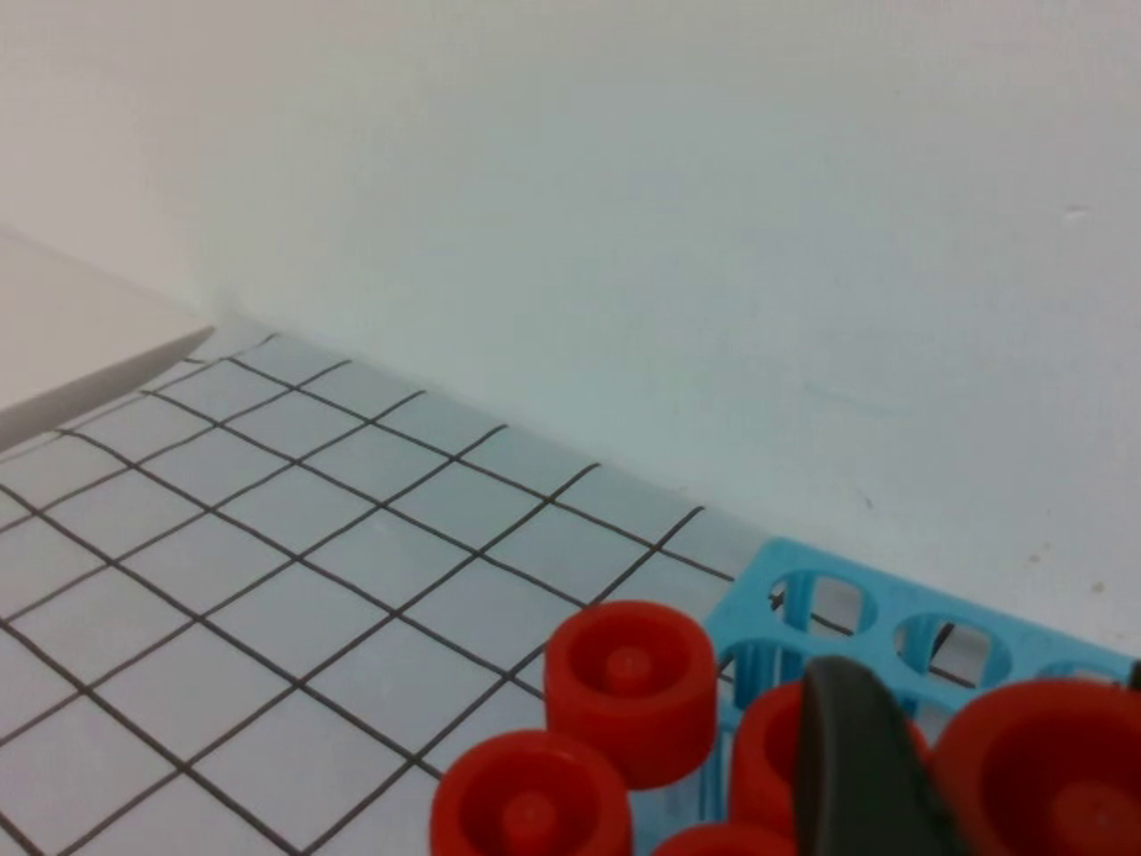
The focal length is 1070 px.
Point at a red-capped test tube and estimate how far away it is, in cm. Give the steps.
Location: (528, 792)
Opposite edges: (437, 793), (624, 793)
Size in the image = 624 - 437 = 187 px
Real size ~ 2.8 cm
Depth = focal length * real size / size in the image = 1070 * 2.8 / 187 = 16.0 cm
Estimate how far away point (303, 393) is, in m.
0.475
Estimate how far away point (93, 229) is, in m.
0.583
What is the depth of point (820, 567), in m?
0.281
